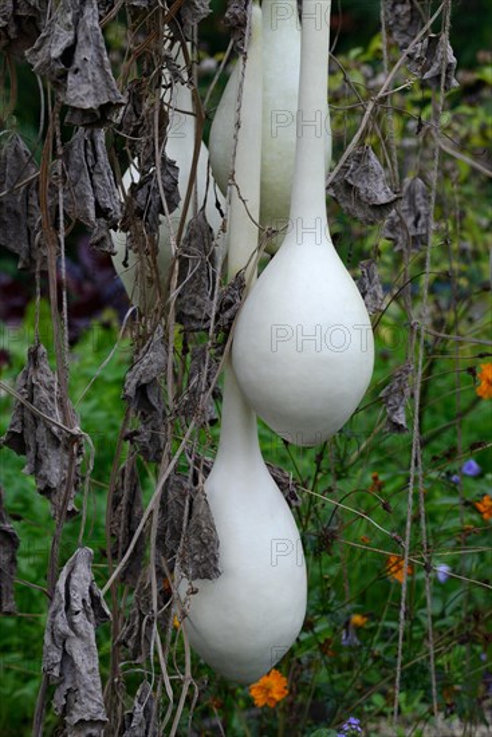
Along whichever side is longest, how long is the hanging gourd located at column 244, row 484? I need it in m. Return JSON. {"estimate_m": 0.68}
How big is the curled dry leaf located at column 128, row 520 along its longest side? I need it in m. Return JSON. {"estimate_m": 0.14}
